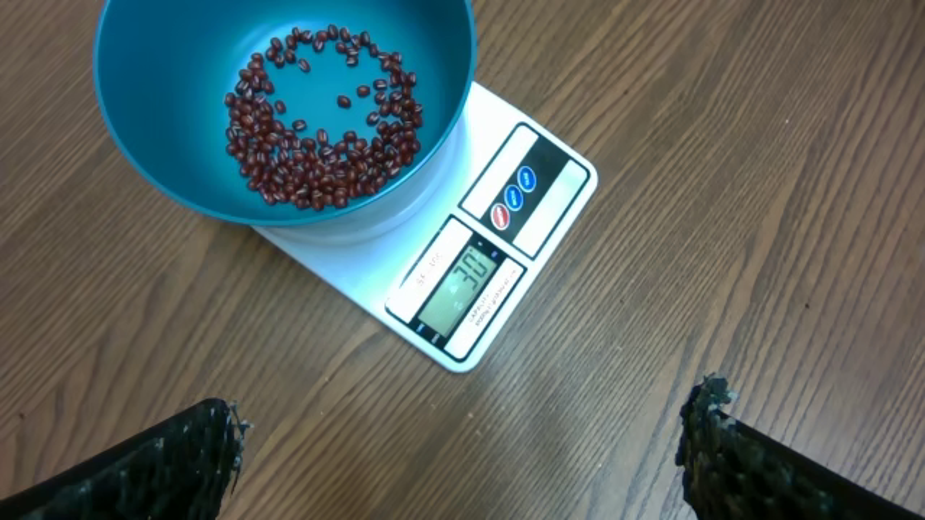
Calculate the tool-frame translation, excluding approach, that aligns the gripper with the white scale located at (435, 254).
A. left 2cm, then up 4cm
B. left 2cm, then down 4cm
B
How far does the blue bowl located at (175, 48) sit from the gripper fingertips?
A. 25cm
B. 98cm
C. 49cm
A
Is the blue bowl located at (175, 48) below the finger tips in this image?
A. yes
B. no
B
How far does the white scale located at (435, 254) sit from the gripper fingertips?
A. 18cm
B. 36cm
A
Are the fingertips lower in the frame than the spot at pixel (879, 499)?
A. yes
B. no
B
